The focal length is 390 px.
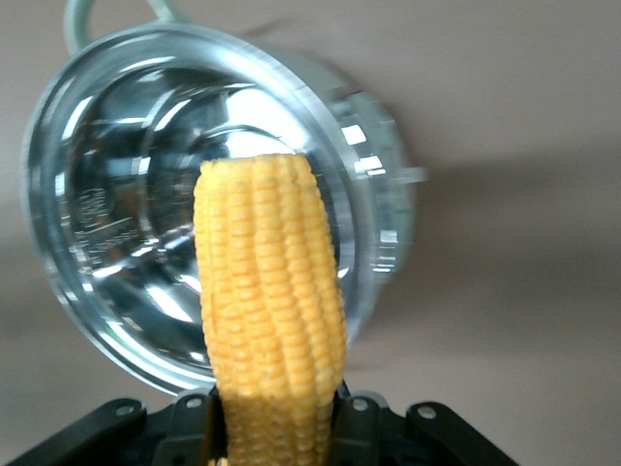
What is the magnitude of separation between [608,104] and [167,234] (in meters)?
0.342

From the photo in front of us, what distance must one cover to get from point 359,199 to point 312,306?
9.0 cm

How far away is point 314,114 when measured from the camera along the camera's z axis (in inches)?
7.31

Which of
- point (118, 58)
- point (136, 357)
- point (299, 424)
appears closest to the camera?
point (299, 424)

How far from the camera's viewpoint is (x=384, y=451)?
0.093m

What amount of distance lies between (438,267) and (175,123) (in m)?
0.240

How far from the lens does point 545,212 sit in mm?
286

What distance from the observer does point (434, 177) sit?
30.3 cm

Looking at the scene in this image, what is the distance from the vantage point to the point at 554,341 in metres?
0.311

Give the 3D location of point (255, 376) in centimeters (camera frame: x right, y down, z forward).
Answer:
(-1.7, 4.3, 11.6)

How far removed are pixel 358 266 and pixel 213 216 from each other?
0.355 ft

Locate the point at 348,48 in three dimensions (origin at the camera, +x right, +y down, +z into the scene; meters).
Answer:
(0.030, -0.143, 0.296)

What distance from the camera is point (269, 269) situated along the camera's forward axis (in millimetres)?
115

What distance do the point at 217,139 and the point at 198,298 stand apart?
5.24 inches

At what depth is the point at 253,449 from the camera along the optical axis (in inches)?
4.62

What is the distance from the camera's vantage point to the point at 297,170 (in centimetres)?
12.5

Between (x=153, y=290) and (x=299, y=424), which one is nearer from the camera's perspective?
(x=299, y=424)

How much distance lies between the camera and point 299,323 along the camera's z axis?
0.116 m

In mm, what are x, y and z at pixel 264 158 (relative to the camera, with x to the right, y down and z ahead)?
(-15, -24, 124)

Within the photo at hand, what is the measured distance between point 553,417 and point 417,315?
146mm

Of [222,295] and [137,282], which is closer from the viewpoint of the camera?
[222,295]

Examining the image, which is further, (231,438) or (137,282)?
(137,282)

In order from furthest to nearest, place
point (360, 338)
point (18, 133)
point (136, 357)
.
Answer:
point (18, 133) > point (360, 338) > point (136, 357)
